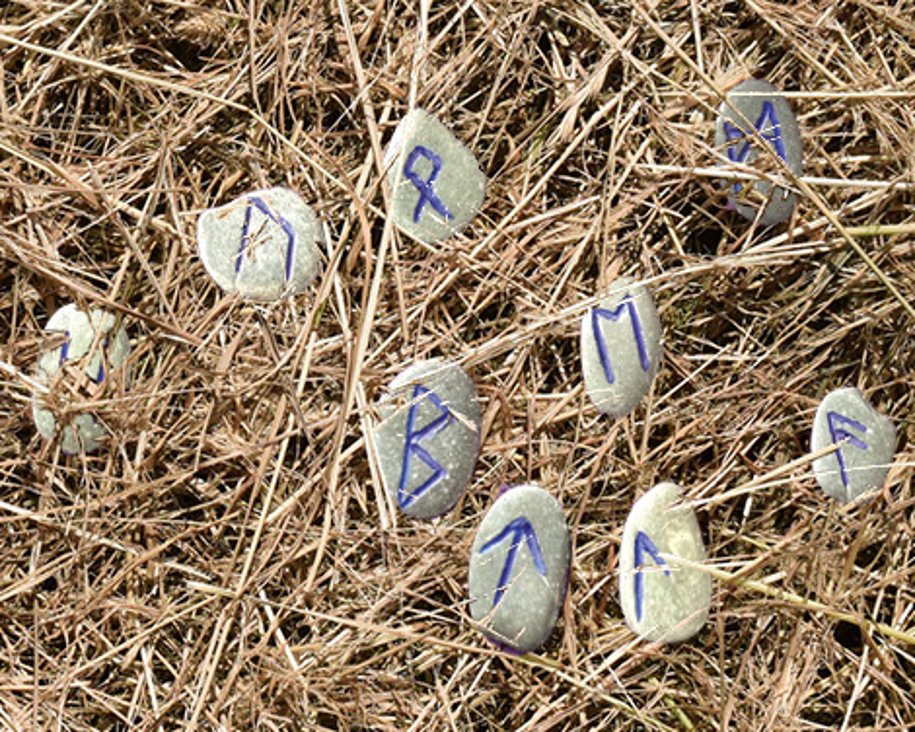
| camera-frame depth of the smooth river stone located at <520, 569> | 33.7 cm |
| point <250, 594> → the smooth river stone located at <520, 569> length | 5.6 cm |
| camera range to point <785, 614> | 35.2 cm |
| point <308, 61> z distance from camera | 33.9 cm |
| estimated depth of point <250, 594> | 33.3 cm |
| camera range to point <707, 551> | 35.6 cm |
